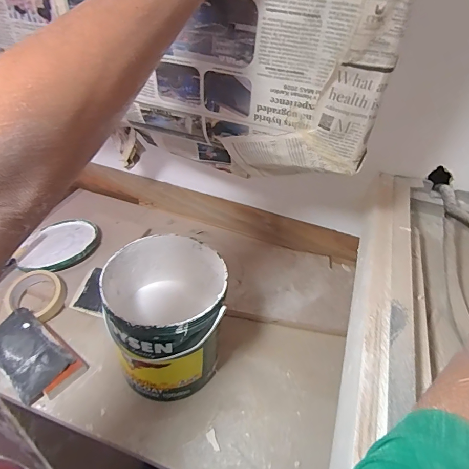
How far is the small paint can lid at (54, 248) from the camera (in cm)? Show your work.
Opposite edges: (16, 263), (101, 231)
Physical span ≈ 18.7 cm
Span in pixels = sqrt((101 - 16)^2 + (263 - 231)^2) = 91 px
Focal length ≈ 360 px
Depth = focal length * physical span / span in pixels = 360 * 18.7 / 91 = 74.0 cm
